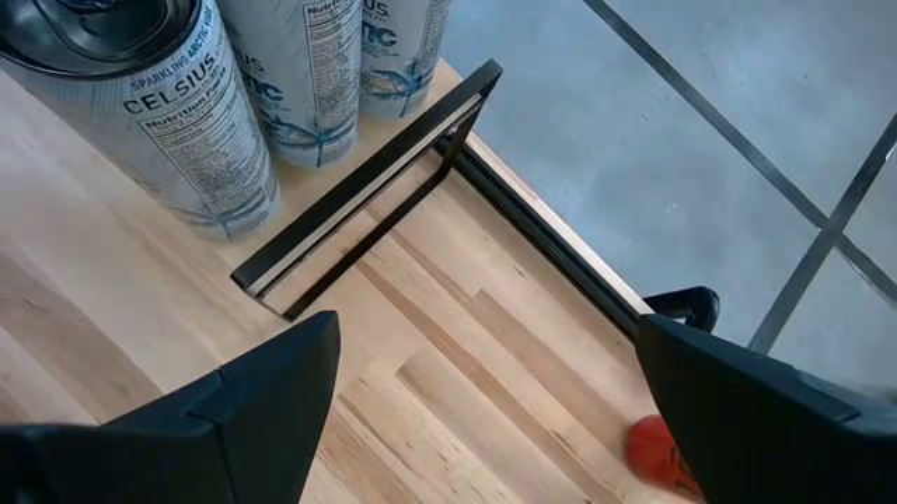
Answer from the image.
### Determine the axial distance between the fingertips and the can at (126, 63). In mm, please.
31 mm.

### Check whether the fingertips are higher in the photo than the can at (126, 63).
No.

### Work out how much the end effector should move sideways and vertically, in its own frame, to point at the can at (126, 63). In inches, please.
Left: 3.8 in and up: 2.4 in.

